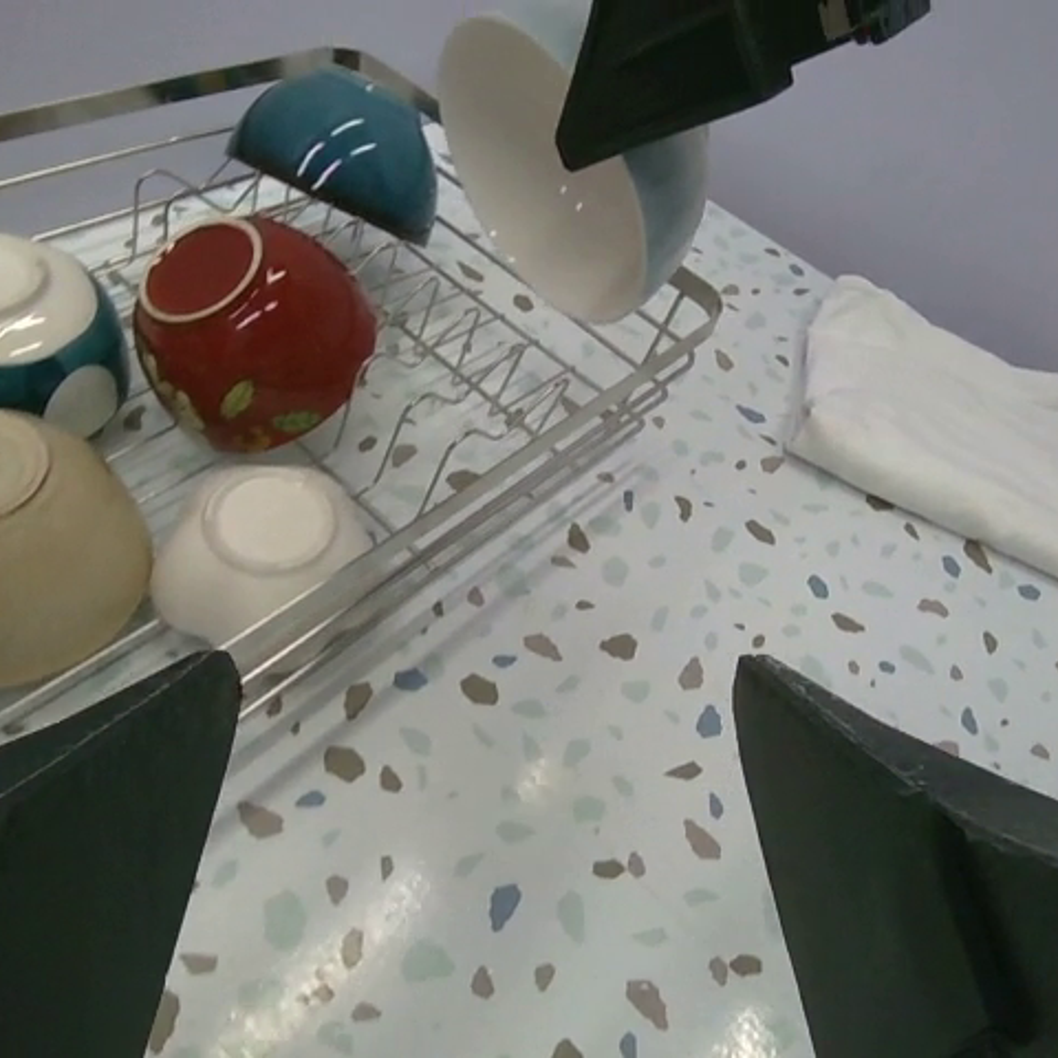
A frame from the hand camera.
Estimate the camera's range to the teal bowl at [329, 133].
The teal bowl at [329, 133] sits about 44.9 cm away.

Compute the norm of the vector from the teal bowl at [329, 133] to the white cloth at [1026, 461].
It's about 48.0 cm.

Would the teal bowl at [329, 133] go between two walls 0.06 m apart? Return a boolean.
false

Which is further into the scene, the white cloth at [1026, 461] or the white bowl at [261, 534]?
My answer is the white cloth.

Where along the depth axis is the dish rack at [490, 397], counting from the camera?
I'd estimate 52.5 cm.

